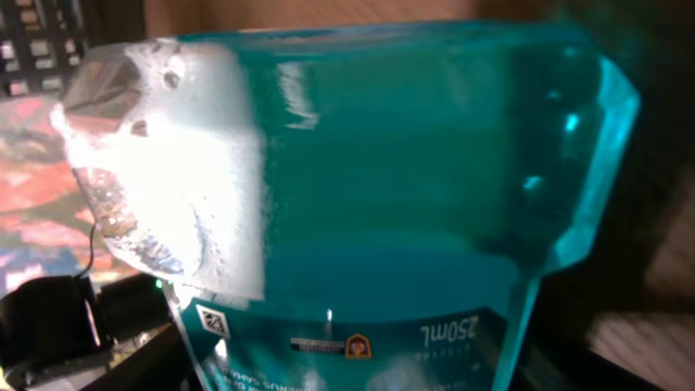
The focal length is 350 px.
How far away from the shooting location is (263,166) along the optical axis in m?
0.061

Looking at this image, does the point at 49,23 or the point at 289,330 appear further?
the point at 49,23

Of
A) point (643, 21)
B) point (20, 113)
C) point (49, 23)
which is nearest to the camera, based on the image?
point (643, 21)

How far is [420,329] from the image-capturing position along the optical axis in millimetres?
68

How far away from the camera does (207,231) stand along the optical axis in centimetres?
6.8

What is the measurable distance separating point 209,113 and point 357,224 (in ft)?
0.109

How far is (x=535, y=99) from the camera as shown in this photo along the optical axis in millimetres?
61

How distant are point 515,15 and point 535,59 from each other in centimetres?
1.5

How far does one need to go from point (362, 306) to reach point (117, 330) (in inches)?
14.70

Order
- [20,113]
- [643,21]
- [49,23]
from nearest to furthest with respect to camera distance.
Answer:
1. [643,21]
2. [49,23]
3. [20,113]

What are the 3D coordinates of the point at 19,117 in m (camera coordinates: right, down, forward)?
(-0.665, -0.156, 0.714)

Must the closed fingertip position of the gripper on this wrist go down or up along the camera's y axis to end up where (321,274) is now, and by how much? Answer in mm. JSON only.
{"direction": "up", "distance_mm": 20}

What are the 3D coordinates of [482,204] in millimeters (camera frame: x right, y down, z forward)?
(25, 2, 63)

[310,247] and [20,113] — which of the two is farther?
[20,113]

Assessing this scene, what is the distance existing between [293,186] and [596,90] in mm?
56

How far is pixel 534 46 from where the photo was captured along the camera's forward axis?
0.060 meters

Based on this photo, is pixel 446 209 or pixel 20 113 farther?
pixel 20 113

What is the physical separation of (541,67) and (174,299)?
0.278ft

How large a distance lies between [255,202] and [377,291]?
0.028m

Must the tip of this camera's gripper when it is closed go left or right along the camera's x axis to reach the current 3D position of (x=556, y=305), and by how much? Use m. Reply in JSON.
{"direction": "right", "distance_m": 0.049}

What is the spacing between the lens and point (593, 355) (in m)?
0.070

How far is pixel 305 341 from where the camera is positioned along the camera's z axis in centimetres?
7.1

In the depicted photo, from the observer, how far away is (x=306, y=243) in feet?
0.211

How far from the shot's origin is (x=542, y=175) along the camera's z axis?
6.5 centimetres

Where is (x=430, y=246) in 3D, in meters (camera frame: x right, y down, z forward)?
(0.016, 0.009, 0.064)

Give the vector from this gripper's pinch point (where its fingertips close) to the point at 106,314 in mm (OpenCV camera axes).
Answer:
(-233, 83, 248)

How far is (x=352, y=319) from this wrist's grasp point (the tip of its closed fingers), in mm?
29
